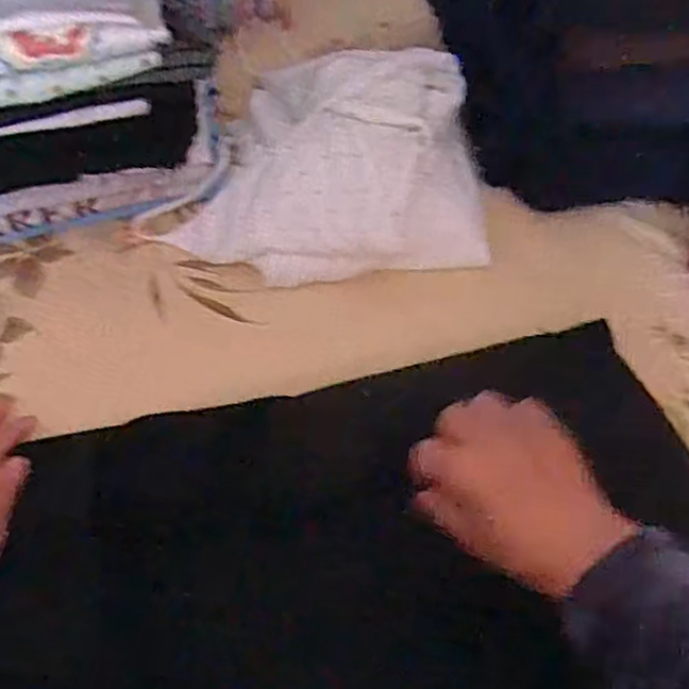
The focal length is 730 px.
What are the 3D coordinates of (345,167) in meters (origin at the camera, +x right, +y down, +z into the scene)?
(0.000, -0.128, 0.526)

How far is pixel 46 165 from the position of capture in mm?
542

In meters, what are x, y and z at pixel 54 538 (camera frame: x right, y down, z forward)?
(-0.160, 0.107, 0.402)

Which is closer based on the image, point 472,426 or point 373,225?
point 472,426

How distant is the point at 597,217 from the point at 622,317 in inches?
3.87

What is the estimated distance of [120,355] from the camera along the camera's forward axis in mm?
520

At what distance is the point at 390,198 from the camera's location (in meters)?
0.532

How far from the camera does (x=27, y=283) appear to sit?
562 millimetres

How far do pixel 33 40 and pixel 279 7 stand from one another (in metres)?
0.369

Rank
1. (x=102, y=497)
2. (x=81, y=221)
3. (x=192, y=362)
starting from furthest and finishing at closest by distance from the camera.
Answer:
(x=81, y=221), (x=192, y=362), (x=102, y=497)

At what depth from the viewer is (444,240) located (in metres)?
0.548

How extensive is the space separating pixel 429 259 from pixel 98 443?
0.269 m

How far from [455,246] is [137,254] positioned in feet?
0.825

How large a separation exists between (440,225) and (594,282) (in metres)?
0.125

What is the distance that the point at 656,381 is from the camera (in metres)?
0.504

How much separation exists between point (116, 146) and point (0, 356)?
0.175 m

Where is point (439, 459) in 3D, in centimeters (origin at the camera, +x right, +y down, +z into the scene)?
(5.3, 6.5, 40.9)

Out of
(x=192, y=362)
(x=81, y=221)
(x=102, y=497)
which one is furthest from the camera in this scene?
(x=81, y=221)

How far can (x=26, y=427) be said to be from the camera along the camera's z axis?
469 millimetres

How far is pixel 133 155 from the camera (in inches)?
21.59

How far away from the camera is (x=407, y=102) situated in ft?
1.910

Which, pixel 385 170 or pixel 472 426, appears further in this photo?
pixel 385 170

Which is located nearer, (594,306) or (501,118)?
(594,306)
